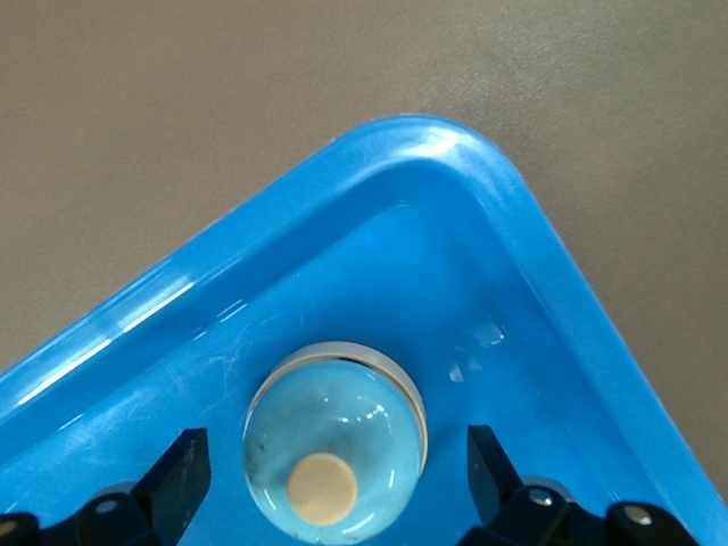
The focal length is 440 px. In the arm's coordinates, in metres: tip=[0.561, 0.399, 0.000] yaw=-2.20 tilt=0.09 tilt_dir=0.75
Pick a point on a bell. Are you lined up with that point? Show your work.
Bell: at (336, 441)
Where the gripper would land: (337, 435)
Error right in the image ≈ 0.005 m
Error up in the image ≈ 0.015 m
Image right, in the arm's axes = (cos(yaw), sin(yaw)) = (cos(-2.20), sin(-2.20)) = (-0.589, -0.808)
Image up, in the arm's axes = (-sin(yaw), cos(yaw)) = (0.808, -0.589)
Move = error right · image right + error up · image up = 0.005 · (-0.589, -0.808) + 0.015 · (0.808, -0.589) = (0.009, -0.013) m
New position = tip + move = (0.561, 0.399) + (0.009, -0.013) = (0.570, 0.386) m
Distance to move = √(0.009² + (-0.013)²) = 0.016 m
Lined up (within 0.02 m)? 0.016 < 0.02, so yes
